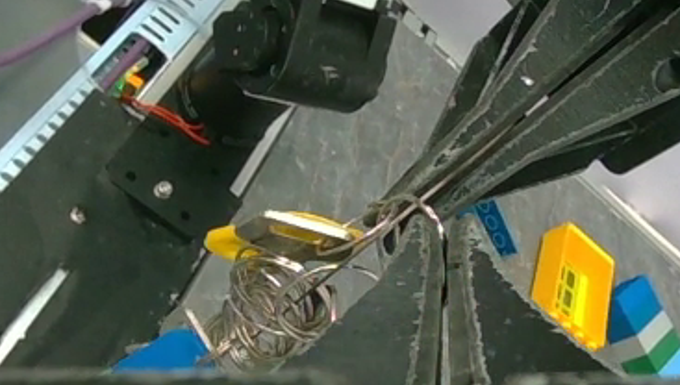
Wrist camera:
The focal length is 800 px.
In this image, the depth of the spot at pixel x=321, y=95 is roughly 0.47 m.
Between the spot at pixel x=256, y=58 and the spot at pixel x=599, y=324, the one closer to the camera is the spot at pixel x=256, y=58.
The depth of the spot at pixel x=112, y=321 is 0.47 m.
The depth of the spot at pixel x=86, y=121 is 0.51 m.
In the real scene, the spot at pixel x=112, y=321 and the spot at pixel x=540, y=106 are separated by 0.34 m, point to point.
